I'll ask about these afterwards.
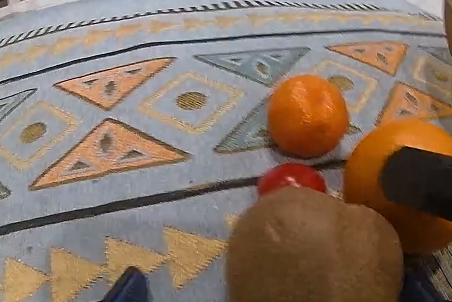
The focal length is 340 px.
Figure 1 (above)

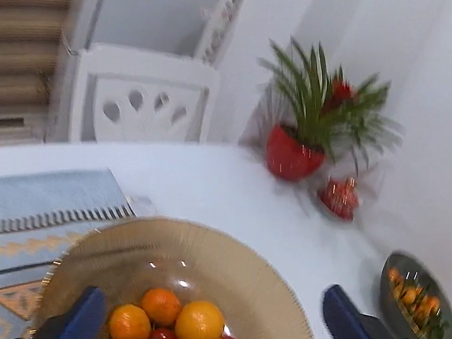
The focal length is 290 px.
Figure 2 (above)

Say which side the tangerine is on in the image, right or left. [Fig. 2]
Left.
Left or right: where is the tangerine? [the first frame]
Right.
